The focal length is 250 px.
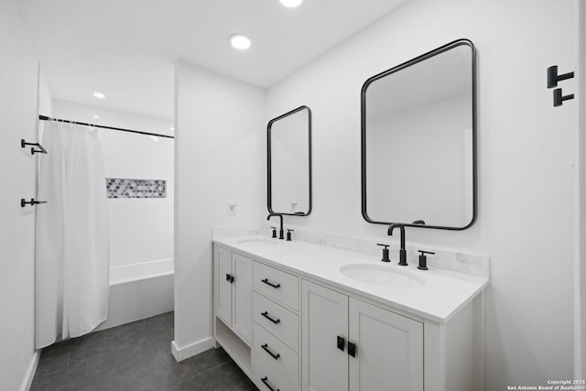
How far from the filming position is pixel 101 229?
238cm

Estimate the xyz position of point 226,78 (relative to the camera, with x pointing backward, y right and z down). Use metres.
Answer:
(-2.26, -0.61, -1.07)

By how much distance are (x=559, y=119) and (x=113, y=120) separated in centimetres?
401

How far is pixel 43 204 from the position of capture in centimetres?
204

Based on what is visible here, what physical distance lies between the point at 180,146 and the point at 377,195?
155 cm

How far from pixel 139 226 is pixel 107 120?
139 centimetres

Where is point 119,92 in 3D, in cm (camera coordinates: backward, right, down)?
(-260, -183, -109)

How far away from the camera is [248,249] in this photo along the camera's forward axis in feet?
5.68

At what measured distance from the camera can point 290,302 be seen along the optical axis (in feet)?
4.33

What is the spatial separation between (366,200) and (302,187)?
0.63 metres

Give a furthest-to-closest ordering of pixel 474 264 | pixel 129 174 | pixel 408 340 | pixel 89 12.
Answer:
pixel 129 174 > pixel 89 12 > pixel 474 264 > pixel 408 340

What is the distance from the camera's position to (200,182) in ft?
6.87

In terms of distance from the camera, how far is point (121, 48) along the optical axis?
185 cm

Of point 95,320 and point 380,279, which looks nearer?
point 380,279

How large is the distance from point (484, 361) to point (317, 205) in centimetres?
128

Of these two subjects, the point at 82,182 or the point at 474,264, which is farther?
the point at 82,182

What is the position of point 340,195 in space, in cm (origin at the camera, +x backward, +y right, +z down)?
(-180, 34, 0)

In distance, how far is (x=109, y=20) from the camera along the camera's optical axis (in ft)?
5.12

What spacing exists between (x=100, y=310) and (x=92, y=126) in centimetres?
175

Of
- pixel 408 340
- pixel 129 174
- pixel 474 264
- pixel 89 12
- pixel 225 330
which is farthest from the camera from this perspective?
pixel 129 174

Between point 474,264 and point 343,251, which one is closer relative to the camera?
point 474,264

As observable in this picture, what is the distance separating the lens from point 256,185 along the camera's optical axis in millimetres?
2473

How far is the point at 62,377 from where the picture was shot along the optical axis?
173 cm
